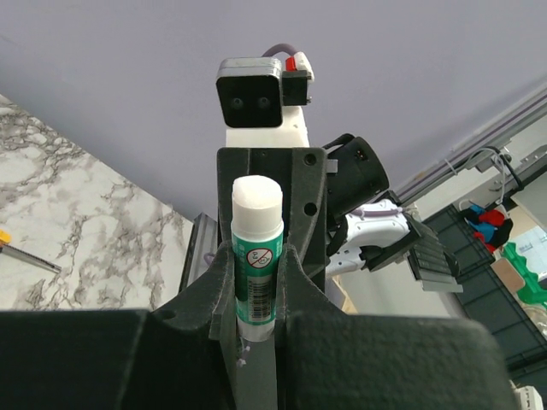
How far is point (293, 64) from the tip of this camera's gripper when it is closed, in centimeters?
13.9

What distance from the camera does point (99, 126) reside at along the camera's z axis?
0.670 m

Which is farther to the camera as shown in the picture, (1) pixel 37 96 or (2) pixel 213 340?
(1) pixel 37 96

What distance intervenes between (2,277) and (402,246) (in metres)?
0.556

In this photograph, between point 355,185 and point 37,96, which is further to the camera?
point 37,96

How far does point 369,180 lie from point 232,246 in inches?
7.48

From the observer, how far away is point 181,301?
8.3cm

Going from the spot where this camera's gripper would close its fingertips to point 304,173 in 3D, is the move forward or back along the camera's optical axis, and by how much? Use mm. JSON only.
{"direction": "forward", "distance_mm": 56}

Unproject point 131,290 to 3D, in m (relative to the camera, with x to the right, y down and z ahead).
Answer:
(-0.242, 0.136, 0.556)

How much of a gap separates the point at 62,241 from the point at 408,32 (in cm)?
67.9

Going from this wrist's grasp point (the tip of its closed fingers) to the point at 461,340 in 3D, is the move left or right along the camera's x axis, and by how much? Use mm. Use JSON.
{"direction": "right", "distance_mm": 25}

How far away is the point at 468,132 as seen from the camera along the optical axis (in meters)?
0.721

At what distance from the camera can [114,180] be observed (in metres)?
0.681

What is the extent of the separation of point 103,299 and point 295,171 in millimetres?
441

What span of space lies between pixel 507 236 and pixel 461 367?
2.914 metres

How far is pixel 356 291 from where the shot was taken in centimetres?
258.6

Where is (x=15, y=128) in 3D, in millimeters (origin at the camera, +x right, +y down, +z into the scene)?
(-450, -139, 572)

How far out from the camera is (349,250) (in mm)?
555

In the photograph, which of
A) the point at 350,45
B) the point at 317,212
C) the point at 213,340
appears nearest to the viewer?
the point at 213,340

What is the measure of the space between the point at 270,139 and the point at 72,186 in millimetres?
507

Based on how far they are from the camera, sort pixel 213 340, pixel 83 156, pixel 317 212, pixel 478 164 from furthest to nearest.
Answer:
pixel 478 164
pixel 83 156
pixel 317 212
pixel 213 340

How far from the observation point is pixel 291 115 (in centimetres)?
23.4

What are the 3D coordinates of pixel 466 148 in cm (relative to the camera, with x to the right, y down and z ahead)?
(41.3, -13.3, 72.2)

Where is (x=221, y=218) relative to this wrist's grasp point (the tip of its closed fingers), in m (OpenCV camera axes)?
(-0.026, -0.013, 0.049)

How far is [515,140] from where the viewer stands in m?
0.704

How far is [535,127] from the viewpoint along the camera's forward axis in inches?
27.23

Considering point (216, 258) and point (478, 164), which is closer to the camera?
point (216, 258)
